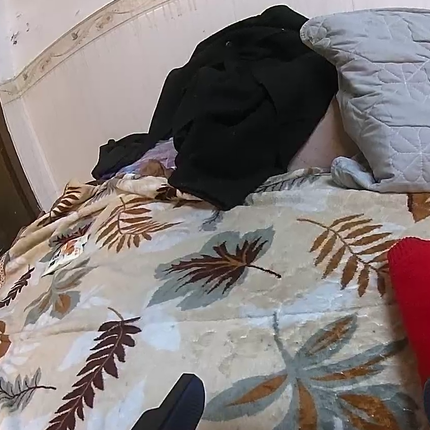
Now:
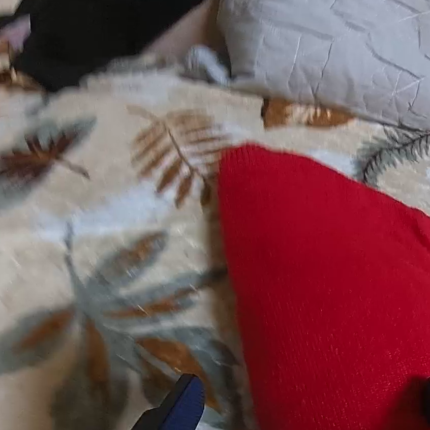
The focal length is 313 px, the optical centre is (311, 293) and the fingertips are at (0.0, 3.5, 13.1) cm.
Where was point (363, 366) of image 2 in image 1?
out of view
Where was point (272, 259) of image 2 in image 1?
out of view
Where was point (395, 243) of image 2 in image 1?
out of view
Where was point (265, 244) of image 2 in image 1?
out of view
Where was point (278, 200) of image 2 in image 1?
out of view
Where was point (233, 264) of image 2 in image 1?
[409, 334]
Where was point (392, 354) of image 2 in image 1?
out of view
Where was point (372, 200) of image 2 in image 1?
out of view
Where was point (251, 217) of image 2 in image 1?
[422, 298]
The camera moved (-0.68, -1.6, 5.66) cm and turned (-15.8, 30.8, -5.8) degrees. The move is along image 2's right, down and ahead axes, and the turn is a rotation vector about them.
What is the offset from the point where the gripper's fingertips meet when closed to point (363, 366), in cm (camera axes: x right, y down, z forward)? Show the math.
Match in image 1: out of view, so can't triangulate
Depth by eye ≈ 11.9 cm
Right of the camera = (x - centre x) * depth / focal length = (363 - 311) * 11.9 / 313 = 2.0 cm
Down from the camera = (y - centre y) * depth / focal length = (366 - 293) * 11.9 / 313 = 2.8 cm
Offset = (right, down, depth) - fingertips = (2.0, 2.8, 11.9) - (0.0, 3.5, 13.1) = (2.0, -0.7, -1.2) cm
Between the fingers? maybe
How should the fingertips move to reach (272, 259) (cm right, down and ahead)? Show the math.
Match in image 1: out of view, so can't triangulate
Depth by eye ≈ 14.9 cm
Right of the camera = (x - centre x) * depth / focal length = (272 - 311) * 14.9 / 313 = -1.9 cm
Down from the camera = (y - centre y) * depth / focal length = (259 - 293) * 14.9 / 313 = -1.6 cm
Offset = (right, down, depth) - fingertips = (-1.9, -1.6, 14.9) - (0.0, 3.5, 13.1) = (-1.9, -5.1, 1.8) cm
Between the fingers? no
